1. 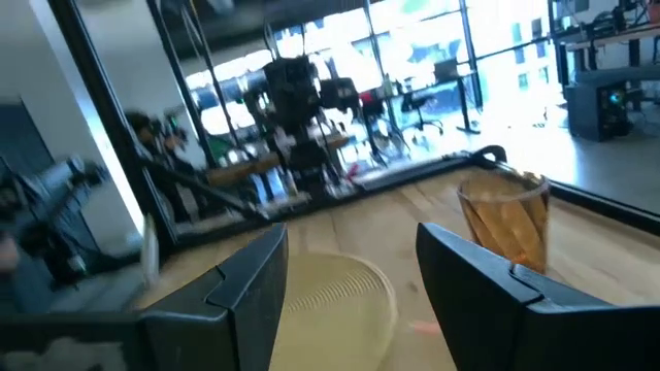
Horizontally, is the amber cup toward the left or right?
right
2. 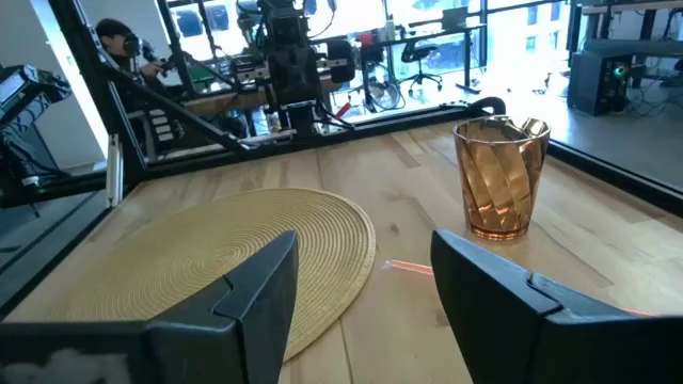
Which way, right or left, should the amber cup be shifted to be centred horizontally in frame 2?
left
